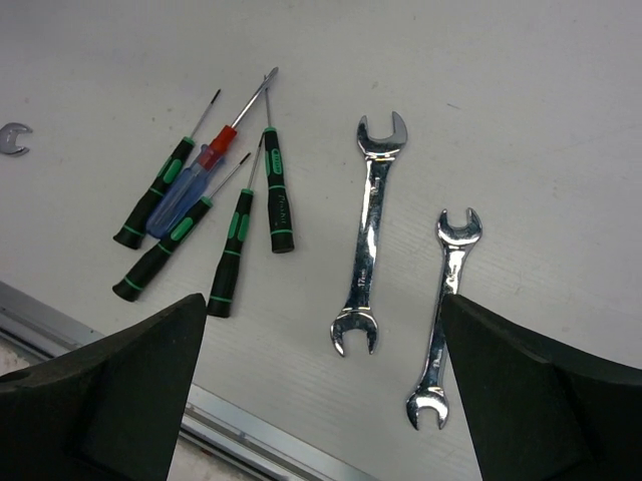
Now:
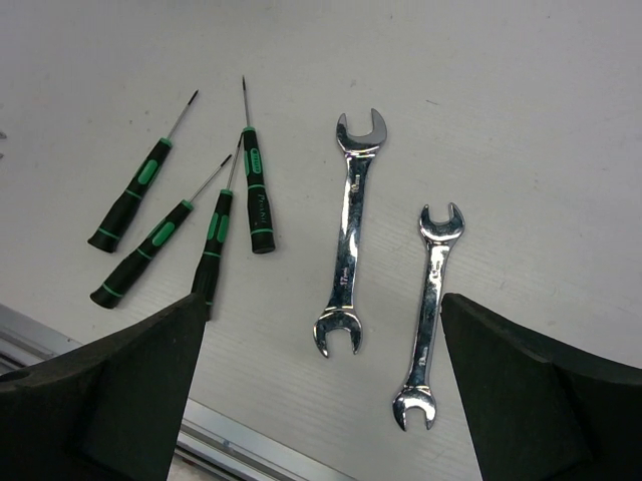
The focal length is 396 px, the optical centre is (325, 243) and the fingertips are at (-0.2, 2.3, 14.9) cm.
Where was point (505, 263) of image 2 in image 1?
[521, 269]
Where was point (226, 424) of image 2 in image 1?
[242, 416]
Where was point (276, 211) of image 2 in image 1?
[296, 212]
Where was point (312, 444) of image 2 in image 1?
[325, 439]
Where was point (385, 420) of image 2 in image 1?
[398, 419]
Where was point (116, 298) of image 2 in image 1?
[137, 291]
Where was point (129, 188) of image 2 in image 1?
[153, 187]
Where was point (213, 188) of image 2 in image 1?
[232, 186]
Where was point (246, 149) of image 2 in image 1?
[267, 150]
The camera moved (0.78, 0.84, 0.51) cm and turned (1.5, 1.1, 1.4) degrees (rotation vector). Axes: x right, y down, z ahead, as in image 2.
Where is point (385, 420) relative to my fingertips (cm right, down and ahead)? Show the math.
In image 1: (398, 419)
Lens distortion: small
Corrected for the turn = (398, 419) rotated by (-1.5, -1.1, -1.4) degrees = (395, 429)
Parallax in x = 395 - 385 = 10 px
Pixels from centre = 395 - 325 = 70 px
Depth = (focal length * move right - pixels from centre * move ahead) / parallax = (396 * 0.78 - 70 * 0.51) / 10 = (308.88 - 35.7) / 10 = 273.18 / 10 = 27.3 cm
Right of the camera = (x - centre x) * depth / focal length = (385 - 325) * 27.3 / 396 = 4.1 cm
Down from the camera = (y - centre y) * depth / focal length = (420 - 243) * 27.3 / 396 = 12.2 cm
From the fingertips = (right, down, depth) - fingertips = (4.1, 12.2, 27.3) - (-0.2, 2.3, 14.9) = (4.3, 9.9, 12.4) cm
If I closed now, would that point be between the fingertips? no
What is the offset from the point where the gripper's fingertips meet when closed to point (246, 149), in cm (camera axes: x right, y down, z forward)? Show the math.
In image 1: (267, 150)
Lens distortion: small
Corrected for the turn = (267, 150) rotated by (-1.5, -1.1, -1.4) degrees = (257, 162)
Parallax in y = 162 - 149 = 13 px
Pixels from centre = 162 - 243 = -81 px
Depth = (focal length * move down - pixels from centre * move ahead) / parallax = (396 * 0.84 - (-81) * 0.51) / 13 = (332.64 - (-41.31)) / 13 = 373.95 / 13 = 28.8 cm
Right of the camera = (x - centre x) * depth / focal length = (246 - 325) * 28.8 / 396 = -5.7 cm
Down from the camera = (y - centre y) * depth / focal length = (149 - 243) * 28.8 / 396 = -6.8 cm
From the fingertips = (right, down, depth) - fingertips = (-5.7, -6.8, 28.8) - (-0.2, 2.3, 14.9) = (-5.5, -9.1, 13.9) cm
If I closed now, would that point be between the fingertips? no
